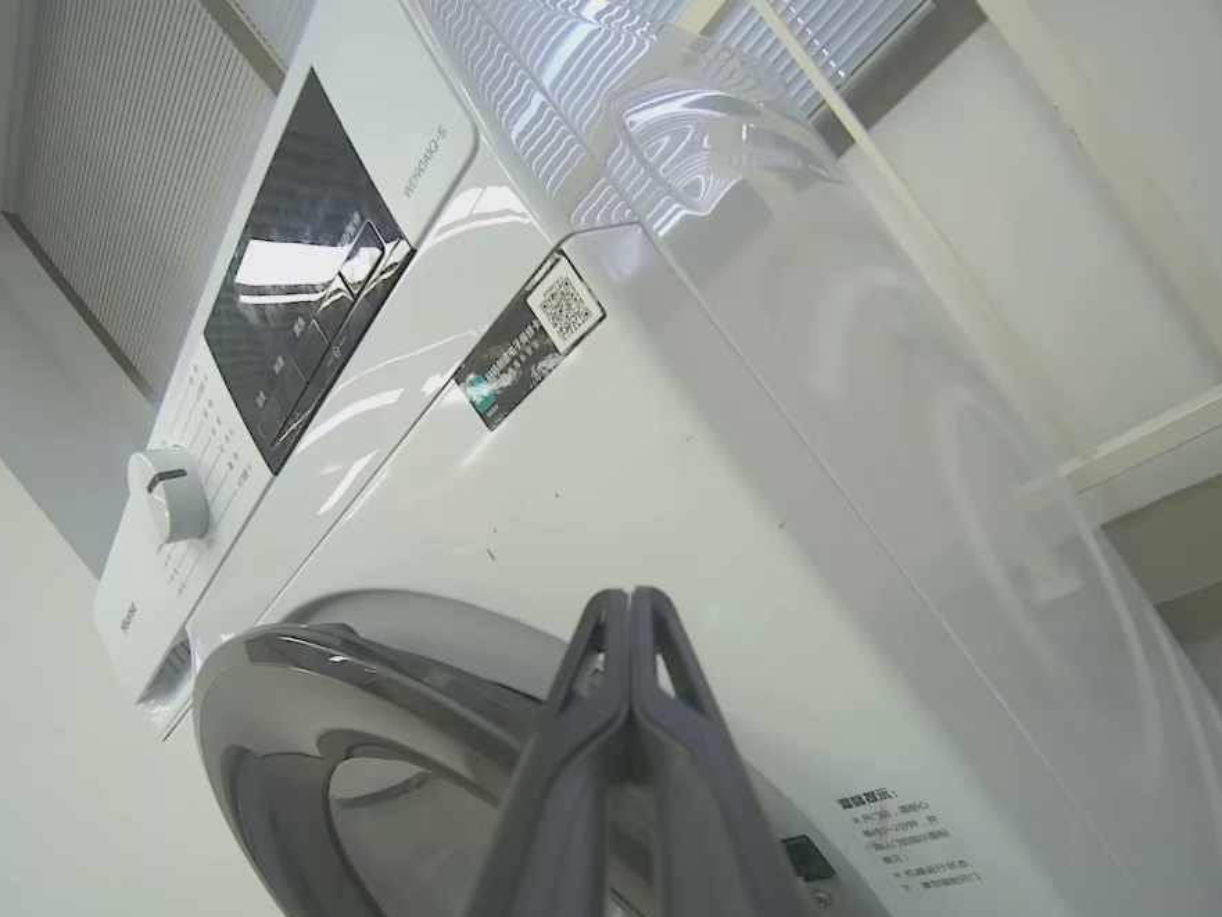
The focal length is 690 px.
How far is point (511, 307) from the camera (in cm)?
23.4
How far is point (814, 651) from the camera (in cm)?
21.6
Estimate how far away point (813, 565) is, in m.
0.210
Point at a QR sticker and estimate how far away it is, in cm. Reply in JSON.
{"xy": [562, 303], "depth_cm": 22.1}
